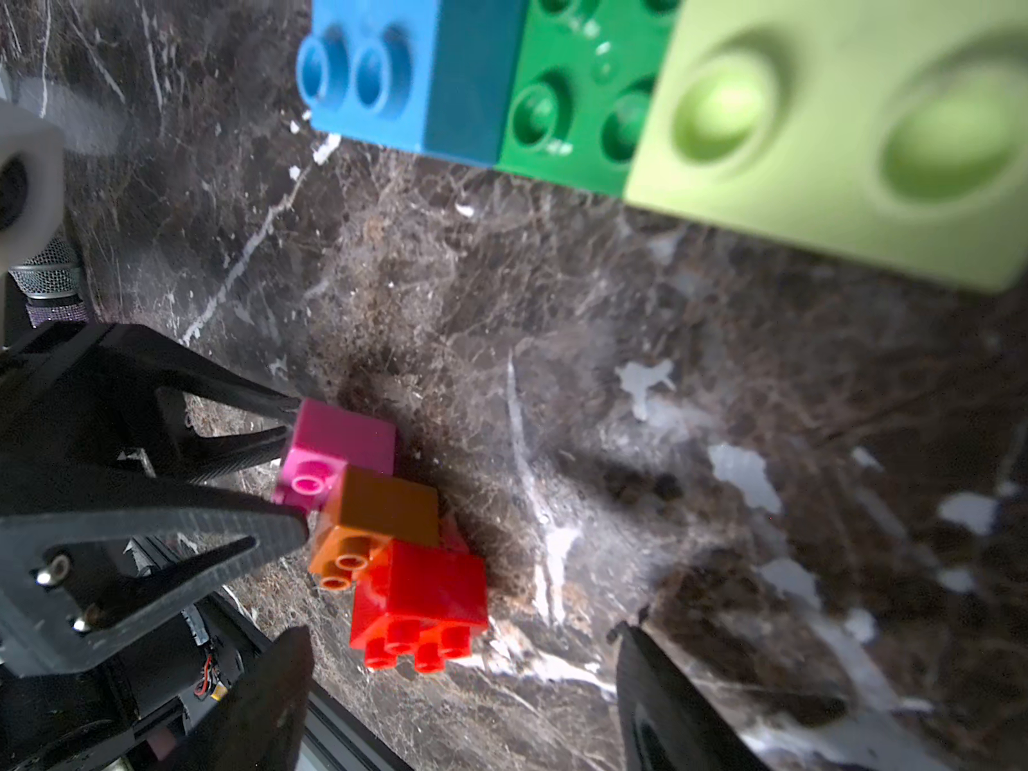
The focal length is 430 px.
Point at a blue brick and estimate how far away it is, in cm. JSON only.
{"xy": [407, 68], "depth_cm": 6.3}
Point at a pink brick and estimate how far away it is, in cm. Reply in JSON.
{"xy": [338, 437], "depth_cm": 13.5}
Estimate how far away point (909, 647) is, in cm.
7.2
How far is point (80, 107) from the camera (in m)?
0.297
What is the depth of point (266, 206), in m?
0.171
